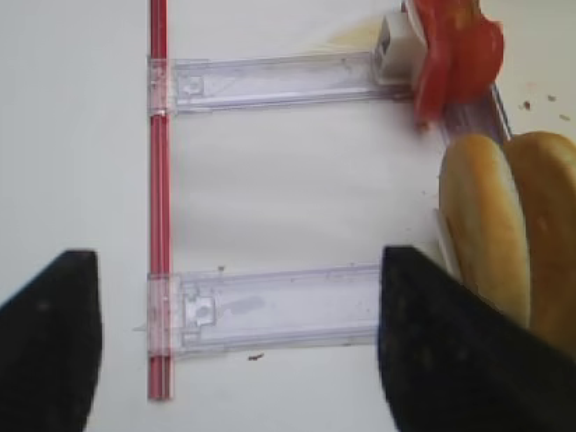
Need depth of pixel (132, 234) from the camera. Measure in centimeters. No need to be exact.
Approximately 35 cm

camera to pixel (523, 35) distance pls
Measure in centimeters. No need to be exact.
Approximately 42 cm

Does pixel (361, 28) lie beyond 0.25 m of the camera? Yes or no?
Yes

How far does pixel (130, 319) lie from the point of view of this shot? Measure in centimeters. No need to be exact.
Approximately 33 cm

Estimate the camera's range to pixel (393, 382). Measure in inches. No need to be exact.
Approximately 5 in

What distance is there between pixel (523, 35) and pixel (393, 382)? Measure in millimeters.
Approximately 356 mm

